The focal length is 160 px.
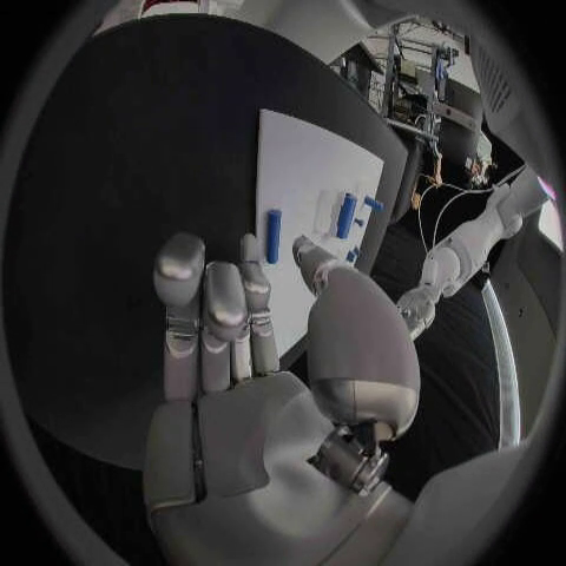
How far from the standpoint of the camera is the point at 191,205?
0.382ft

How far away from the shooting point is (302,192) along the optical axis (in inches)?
7.43

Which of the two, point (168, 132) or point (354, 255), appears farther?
point (354, 255)

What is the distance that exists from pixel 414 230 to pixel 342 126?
319.6cm

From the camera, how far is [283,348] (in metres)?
0.382

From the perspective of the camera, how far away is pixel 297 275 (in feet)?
0.888

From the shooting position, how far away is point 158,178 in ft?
0.291

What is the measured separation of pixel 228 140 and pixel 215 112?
0.023 metres

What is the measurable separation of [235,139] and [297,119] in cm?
7.6

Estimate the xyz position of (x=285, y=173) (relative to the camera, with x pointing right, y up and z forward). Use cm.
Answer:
(0.8, 9.6, 15.9)

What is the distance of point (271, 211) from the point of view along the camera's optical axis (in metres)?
0.162

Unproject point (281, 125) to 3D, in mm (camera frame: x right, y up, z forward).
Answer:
(2, 124, 127)

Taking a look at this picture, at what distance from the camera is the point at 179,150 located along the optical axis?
0.090 m

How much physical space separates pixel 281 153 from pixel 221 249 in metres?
0.101

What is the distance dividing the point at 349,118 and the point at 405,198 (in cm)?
153.7

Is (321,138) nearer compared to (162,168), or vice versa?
(162,168)

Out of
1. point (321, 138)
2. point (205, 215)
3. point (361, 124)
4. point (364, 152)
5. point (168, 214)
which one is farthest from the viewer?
point (364, 152)

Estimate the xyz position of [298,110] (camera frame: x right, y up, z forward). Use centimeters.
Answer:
(2.2, 14.9, 13.2)

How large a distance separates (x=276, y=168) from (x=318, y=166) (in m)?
0.073

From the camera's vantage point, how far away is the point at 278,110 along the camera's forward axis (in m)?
0.121

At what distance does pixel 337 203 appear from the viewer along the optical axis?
233 millimetres

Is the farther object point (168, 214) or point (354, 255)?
point (354, 255)

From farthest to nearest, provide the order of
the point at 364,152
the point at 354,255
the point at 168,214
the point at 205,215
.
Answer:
1. the point at 354,255
2. the point at 364,152
3. the point at 205,215
4. the point at 168,214
